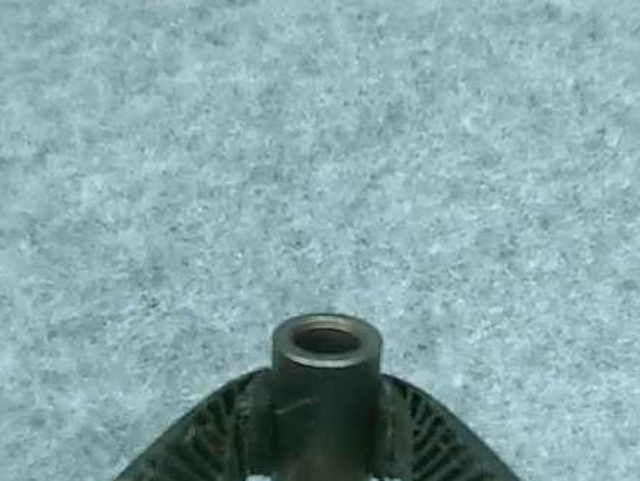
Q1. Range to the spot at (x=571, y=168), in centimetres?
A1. 15.8 centimetres

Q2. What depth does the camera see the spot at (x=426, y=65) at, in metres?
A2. 0.160 metres

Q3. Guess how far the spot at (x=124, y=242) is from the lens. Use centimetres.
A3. 16.3 centimetres

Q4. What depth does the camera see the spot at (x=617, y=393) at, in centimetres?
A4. 15.8 centimetres

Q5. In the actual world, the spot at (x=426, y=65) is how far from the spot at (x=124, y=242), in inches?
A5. 3.3 inches

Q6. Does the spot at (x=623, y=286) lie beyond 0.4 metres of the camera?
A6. no

